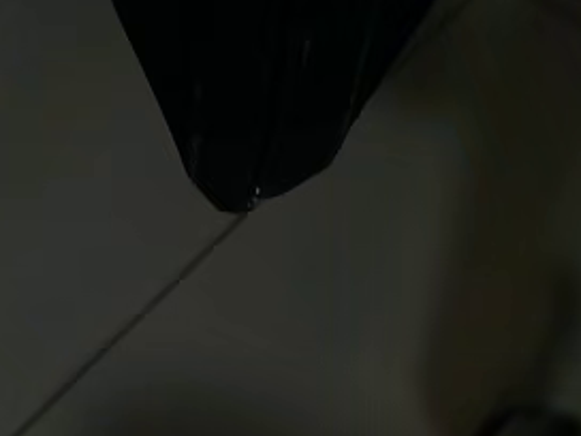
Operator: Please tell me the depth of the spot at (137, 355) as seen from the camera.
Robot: About 628mm
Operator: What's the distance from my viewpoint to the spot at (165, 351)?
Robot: About 628mm
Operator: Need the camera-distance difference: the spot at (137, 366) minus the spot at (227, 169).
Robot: About 534mm
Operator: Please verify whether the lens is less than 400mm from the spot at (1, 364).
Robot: No
